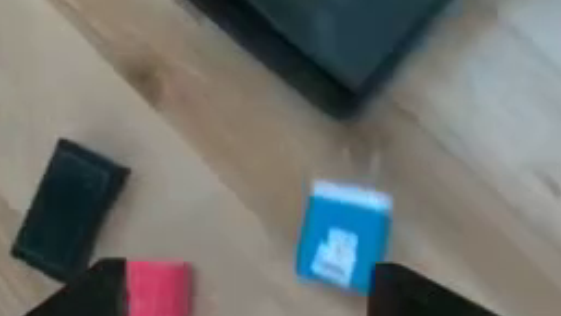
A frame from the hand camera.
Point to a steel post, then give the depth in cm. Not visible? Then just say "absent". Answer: absent
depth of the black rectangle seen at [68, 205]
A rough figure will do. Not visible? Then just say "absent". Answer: 32 cm
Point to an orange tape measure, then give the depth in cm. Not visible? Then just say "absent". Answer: absent
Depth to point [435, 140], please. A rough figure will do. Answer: 31 cm
